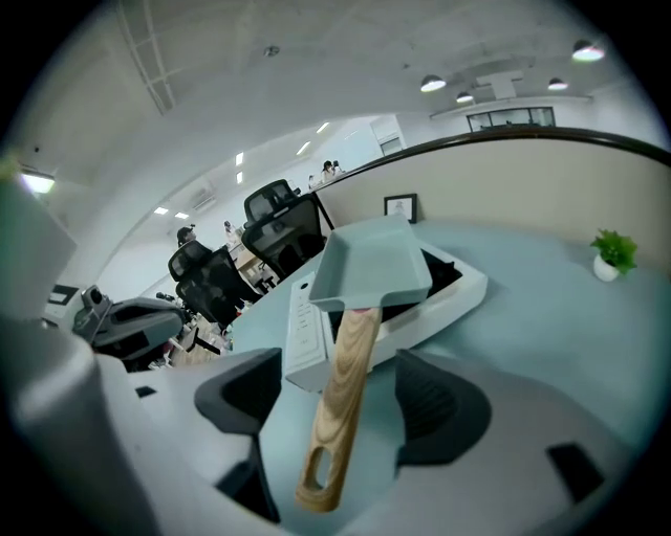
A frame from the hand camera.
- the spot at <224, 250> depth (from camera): 1.063 m.
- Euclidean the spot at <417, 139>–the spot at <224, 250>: 5.729 m.
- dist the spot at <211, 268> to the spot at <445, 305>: 1.368 m.
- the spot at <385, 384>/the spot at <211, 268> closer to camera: The spot at <385, 384>.
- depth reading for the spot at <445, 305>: 0.189 m.
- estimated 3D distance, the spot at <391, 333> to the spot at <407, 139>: 5.576 m.
